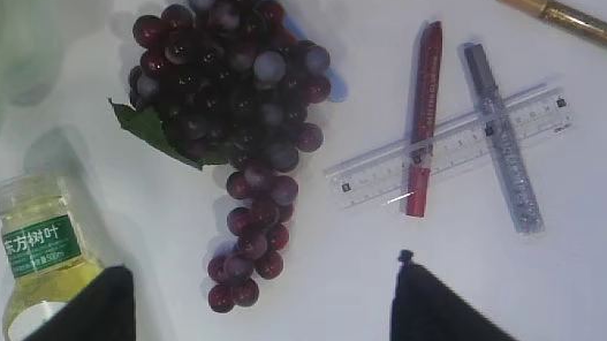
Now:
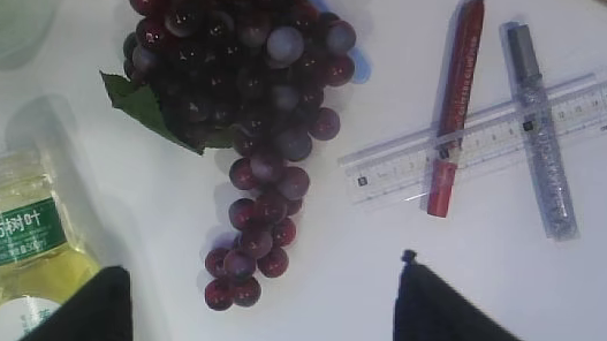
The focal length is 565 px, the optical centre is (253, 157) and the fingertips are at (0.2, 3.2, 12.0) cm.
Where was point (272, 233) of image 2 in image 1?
[267, 237]
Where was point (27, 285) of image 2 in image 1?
[46, 292]
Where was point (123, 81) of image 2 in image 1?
[129, 109]
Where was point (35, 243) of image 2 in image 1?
[53, 254]
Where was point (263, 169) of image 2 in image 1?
[255, 178]
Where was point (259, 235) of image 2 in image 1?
[255, 237]
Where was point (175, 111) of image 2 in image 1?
[176, 130]
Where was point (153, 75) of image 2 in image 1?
[156, 99]
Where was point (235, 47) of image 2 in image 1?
[226, 73]
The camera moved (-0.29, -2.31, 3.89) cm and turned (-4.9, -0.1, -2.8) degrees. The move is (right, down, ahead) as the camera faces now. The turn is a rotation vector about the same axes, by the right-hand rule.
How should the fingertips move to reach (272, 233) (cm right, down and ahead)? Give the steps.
In image 1: (267, 237)
Lens distortion: small
Corrected for the turn = (267, 237) rotated by (4.9, 0.1, 2.8) degrees = (265, 189)
Parallax in y = 189 - 233 = -44 px
Pixels from centre = 189 - 157 = 32 px
Depth = (focal length * move down - pixels from centre * move ahead) / parallax = (565 * (-2.31) - 32 * 3.89) / (-44) = (-1305.15 - 124.48) / (-44) = -1429.63 / (-44) = 32.5 cm
Right of the camera = (x - centre x) * depth / focal length = (272 - 253) * 32.5 / 565 = 1.1 cm
Down from the camera = (y - centre y) * depth / focal length = (233 - 157) * 32.5 / 565 = 4.4 cm
From the fingertips = (right, down, depth) - fingertips = (1.1, 4.4, 32.5) - (0.2, 3.2, 12.0) = (0.9, 1.2, 20.5) cm
Between the fingers? no
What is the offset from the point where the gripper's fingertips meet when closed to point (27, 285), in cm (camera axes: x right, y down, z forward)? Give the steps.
In image 1: (46, 292)
Lens distortion: small
Corrected for the turn = (46, 292) rotated by (4.9, 0.1, 2.8) degrees = (45, 232)
Parallax in y = 232 - 285 = -53 px
Pixels from centre = 232 - 157 = 75 px
Depth = (focal length * move down - pixels from centre * move ahead) / parallax = (565 * (-2.31) - 75 * 3.89) / (-53) = (-1305.15 - 291.75) / (-53) = -1596.9 / (-53) = 30.1 cm
Right of the camera = (x - centre x) * depth / focal length = (27 - 253) * 30.1 / 565 = -12.0 cm
Down from the camera = (y - centre y) * depth / focal length = (285 - 157) * 30.1 / 565 = 6.8 cm
From the fingertips = (right, down, depth) - fingertips = (-12.0, 6.8, 30.1) - (0.2, 3.2, 12.0) = (-12.2, 3.6, 18.1) cm
Between the fingers? no
